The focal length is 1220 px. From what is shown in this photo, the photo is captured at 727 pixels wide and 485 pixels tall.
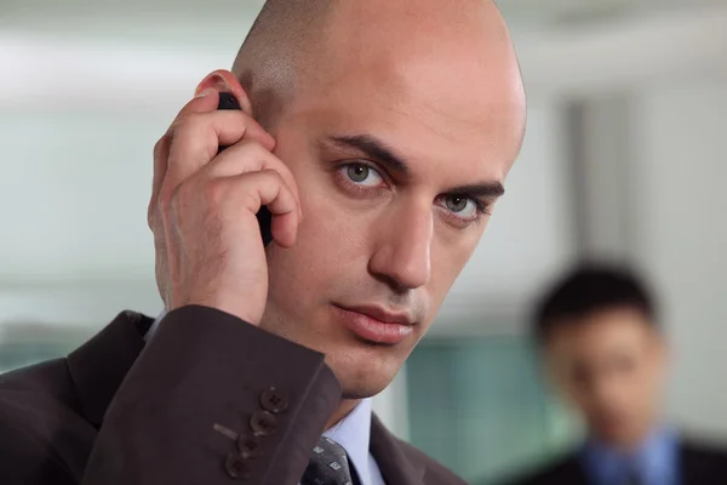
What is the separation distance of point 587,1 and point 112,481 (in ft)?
12.9

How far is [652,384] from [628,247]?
1.35 m

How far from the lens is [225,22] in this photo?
14.1 feet

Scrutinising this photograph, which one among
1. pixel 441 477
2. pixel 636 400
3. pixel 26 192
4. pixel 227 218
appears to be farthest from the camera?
pixel 26 192

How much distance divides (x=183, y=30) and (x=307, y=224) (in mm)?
3423

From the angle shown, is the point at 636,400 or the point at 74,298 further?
the point at 74,298

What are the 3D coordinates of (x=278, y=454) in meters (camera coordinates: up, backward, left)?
(-0.16, -0.94, 0.07)

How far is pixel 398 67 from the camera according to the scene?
112 centimetres

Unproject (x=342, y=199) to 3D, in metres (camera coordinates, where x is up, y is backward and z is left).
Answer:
(0.04, -1.10, 0.02)

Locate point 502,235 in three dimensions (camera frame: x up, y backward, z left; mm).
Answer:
(28, -5043, -576)

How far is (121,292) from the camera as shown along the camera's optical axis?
4629mm

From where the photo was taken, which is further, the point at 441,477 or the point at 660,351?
the point at 660,351

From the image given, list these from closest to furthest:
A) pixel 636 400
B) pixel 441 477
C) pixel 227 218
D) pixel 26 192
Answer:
pixel 227 218
pixel 441 477
pixel 636 400
pixel 26 192

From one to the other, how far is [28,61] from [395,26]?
10.3 feet

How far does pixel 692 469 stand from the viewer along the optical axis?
147 inches

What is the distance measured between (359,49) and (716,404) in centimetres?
409

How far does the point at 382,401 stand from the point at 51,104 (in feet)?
6.07

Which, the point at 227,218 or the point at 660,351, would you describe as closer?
the point at 227,218

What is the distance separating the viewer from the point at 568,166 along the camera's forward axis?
5.14 meters

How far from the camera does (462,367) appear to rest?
516cm

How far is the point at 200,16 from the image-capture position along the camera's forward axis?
4.29 meters

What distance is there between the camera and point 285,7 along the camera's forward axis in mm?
1243

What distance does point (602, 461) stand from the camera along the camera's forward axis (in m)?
3.67
